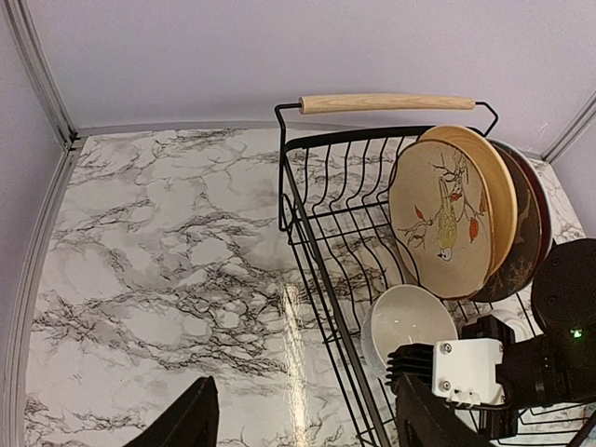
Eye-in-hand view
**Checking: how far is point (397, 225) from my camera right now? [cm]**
45.1

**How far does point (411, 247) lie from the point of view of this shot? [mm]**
429

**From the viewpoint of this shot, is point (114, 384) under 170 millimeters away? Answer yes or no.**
no

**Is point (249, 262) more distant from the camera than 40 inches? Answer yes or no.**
no

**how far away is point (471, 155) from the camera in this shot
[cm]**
30.4

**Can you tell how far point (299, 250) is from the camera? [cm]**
43.5

